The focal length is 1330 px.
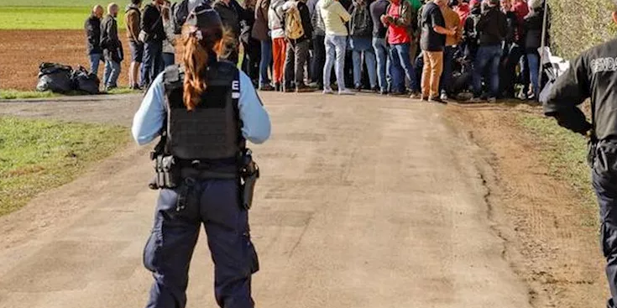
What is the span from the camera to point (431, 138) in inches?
681

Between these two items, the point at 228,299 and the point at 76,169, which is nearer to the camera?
the point at 228,299

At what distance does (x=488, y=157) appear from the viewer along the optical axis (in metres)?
16.1

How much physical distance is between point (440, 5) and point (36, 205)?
901 centimetres

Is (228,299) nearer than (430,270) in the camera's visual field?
Yes

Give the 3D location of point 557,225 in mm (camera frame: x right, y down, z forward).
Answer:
(2331, 667, 12339)

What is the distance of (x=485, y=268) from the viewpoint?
10194 millimetres

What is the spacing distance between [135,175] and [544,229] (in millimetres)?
4731

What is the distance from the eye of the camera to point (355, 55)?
2263 cm

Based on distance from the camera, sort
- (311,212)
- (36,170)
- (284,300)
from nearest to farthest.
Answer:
(284,300) → (311,212) → (36,170)

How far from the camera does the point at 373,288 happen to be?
9345 mm

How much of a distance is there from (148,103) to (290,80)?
1615 cm

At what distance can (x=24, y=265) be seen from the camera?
32.8ft

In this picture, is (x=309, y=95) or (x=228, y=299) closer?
(x=228, y=299)

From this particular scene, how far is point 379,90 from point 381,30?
1.23 metres

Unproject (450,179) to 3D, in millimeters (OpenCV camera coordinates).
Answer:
(1539, 273, 14357)

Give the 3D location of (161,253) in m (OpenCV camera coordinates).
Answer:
(-0.77, 0.52, 6.98)

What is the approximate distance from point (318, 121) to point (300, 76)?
4.05m

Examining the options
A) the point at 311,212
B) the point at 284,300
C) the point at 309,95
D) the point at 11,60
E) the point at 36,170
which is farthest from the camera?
the point at 11,60

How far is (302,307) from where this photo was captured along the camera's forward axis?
8.76 m

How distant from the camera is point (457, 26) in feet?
67.9

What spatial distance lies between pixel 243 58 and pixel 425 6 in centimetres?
630

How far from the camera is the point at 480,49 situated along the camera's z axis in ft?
70.6
